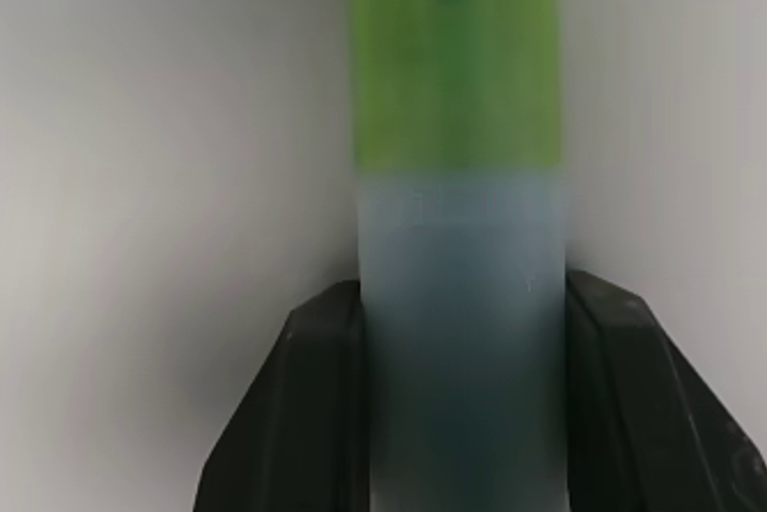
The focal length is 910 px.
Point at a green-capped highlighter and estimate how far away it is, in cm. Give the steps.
Location: (453, 3)
Endpoints: (362, 278), (564, 272)
Apparent size = √((564 − 362)² + (278 − 272)²) = 202 px
Physical size ≈ 2.5 cm
Depth = focal length × physical size / apparent size = 910 × 2.5 / 202 = 11.3 cm
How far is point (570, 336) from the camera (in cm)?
10.9
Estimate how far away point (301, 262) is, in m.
0.131
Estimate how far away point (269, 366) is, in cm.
9.9
